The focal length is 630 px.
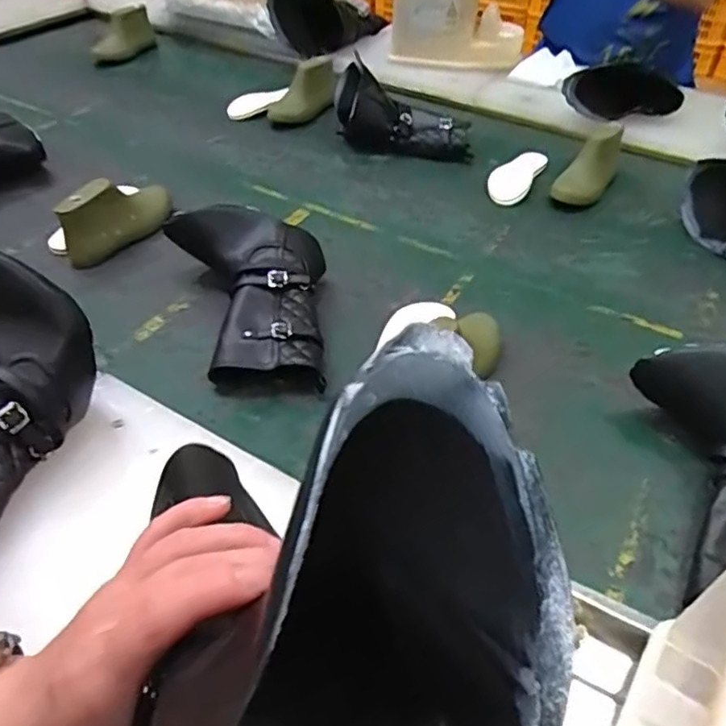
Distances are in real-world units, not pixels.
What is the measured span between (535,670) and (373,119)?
38.08 inches

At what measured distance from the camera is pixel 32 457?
1.587 feet

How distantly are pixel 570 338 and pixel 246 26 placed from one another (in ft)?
3.421

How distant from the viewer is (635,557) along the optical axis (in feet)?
1.727

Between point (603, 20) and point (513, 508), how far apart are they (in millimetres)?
1390

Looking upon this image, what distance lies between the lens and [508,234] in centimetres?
88.8

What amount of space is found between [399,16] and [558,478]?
3.234 feet

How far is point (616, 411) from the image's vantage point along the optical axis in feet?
2.098

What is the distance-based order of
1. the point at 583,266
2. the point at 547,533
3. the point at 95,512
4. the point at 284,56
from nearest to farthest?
the point at 547,533, the point at 95,512, the point at 583,266, the point at 284,56

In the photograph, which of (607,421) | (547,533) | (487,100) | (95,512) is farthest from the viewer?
(487,100)

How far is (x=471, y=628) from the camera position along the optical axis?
0.650 ft

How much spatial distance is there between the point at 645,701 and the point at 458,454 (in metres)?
0.279

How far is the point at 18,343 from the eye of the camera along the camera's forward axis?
48.3cm

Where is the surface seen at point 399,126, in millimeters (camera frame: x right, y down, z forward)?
(59, -386, 1028)

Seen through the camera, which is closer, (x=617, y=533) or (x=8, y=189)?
(x=617, y=533)

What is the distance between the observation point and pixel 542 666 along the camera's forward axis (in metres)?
0.185

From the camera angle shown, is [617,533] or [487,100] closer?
[617,533]

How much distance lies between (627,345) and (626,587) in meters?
0.296

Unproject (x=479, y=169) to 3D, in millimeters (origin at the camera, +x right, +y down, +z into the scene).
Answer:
(188, -314, 1023)

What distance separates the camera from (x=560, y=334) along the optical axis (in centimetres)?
72.0

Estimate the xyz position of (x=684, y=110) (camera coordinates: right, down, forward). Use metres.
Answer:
(0.521, -0.409, 1.024)

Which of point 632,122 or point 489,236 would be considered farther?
point 632,122

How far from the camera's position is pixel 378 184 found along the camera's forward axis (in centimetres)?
97.0
